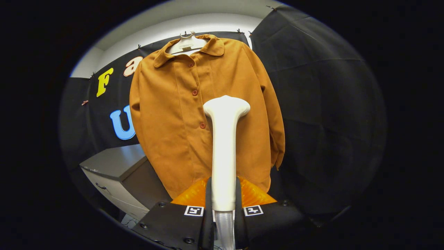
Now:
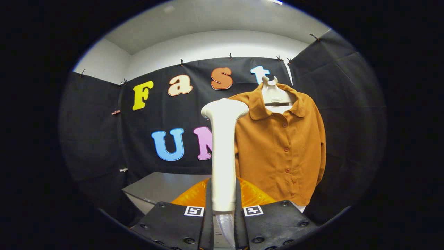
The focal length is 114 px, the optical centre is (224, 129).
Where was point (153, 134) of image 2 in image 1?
[111, 115]
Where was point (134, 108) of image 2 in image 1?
[97, 95]
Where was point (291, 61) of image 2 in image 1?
[252, 33]
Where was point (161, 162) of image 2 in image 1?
[120, 142]
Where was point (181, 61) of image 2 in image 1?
[139, 46]
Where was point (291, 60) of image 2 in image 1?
[252, 32]
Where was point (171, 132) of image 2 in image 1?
[124, 109]
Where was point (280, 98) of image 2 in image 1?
[191, 44]
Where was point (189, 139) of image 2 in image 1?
hidden
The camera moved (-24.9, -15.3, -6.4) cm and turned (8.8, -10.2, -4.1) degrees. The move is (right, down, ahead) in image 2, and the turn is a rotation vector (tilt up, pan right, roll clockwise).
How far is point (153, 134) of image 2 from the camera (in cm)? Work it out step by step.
Match in image 1: (111, 115)
Lens distortion: too large to triangulate
Depth ≈ 87.3 cm
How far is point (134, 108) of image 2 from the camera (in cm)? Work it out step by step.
Match in image 1: (97, 95)
Lens distortion: too large to triangulate
Depth ≈ 84.5 cm
